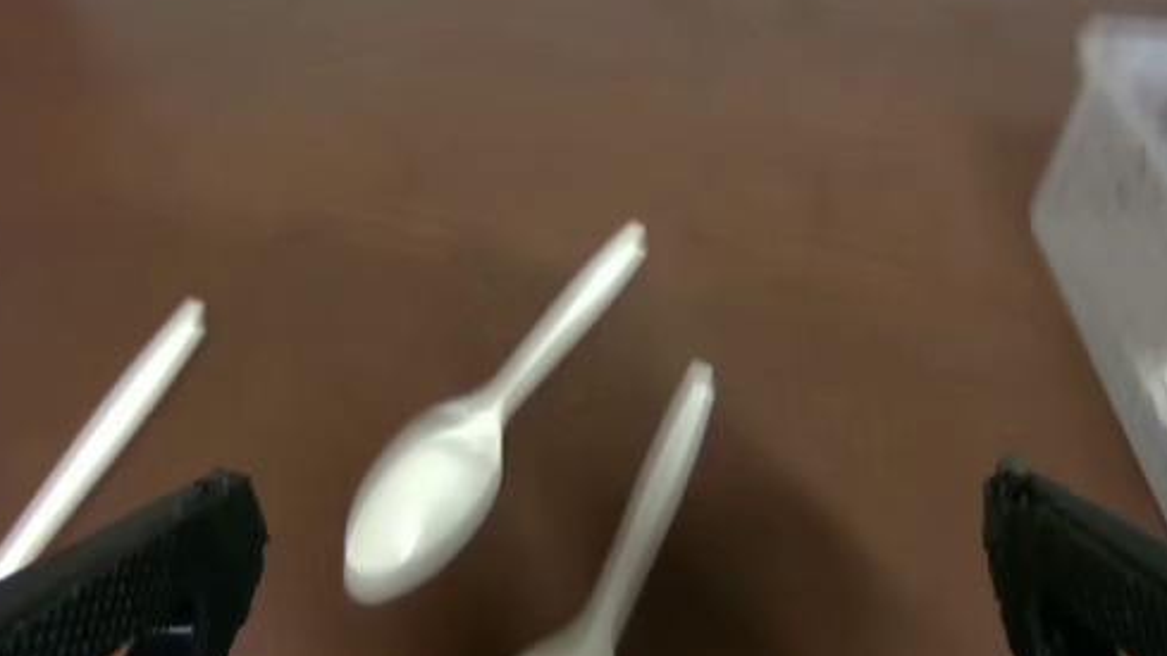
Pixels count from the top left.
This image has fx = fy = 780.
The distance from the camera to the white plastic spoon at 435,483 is 243 millimeters.
